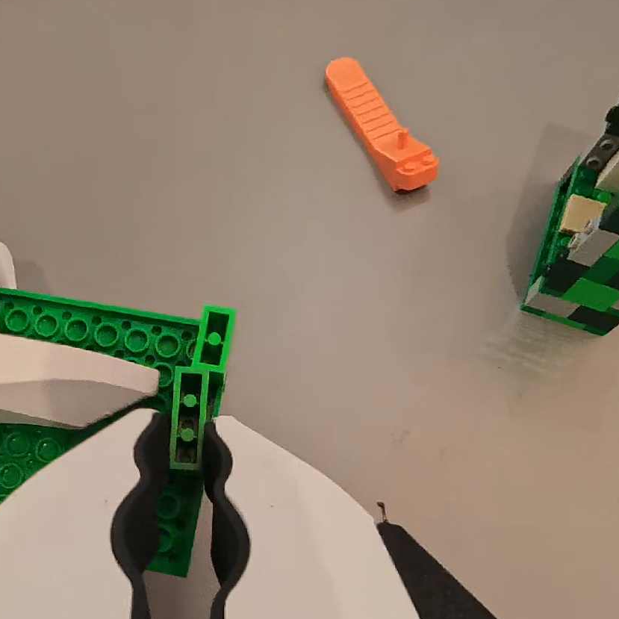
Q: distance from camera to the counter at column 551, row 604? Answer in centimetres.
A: Somewhere near 20.7 cm.
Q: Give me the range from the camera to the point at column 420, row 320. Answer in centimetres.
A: Its depth is about 25.5 cm.
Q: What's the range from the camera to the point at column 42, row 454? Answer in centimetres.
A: The depth is 13.7 cm.
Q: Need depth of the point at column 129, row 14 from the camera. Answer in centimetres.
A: Roughly 31.4 cm.
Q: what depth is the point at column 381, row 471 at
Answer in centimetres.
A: Somewhere near 22.1 cm.
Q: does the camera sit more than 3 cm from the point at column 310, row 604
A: yes
